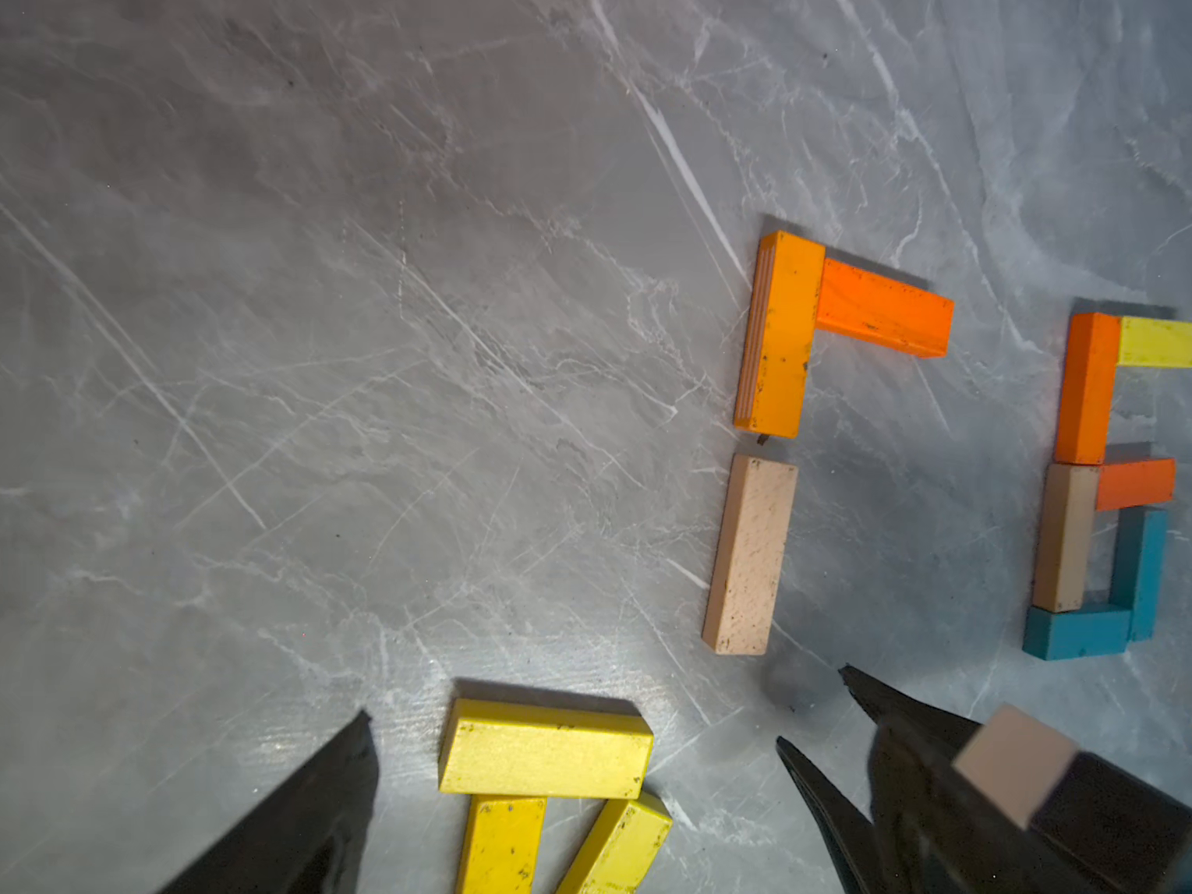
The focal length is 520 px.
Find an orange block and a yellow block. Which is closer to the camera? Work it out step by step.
Orange block: pixel (1093, 345), depth ≈ 32.7 cm
Yellow block: pixel (511, 747), depth ≈ 21.6 cm
Depths: 21.6 < 32.7
Closer: yellow block
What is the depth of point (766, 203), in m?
0.251
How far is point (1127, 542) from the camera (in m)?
0.371
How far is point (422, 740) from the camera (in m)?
0.217
